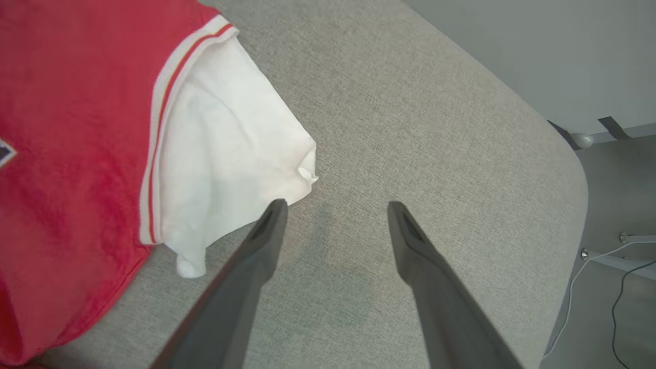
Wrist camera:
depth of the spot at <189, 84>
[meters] The spot at <189, 84> sits about 0.164 m away.
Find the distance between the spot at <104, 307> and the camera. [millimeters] Depth: 150 mm.
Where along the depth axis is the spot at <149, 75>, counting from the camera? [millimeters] About 155 mm.
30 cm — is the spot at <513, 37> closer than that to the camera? No.
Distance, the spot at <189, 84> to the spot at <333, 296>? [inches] That's roughly 7.1 in.
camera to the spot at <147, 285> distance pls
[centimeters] Looks like 15.9 cm.
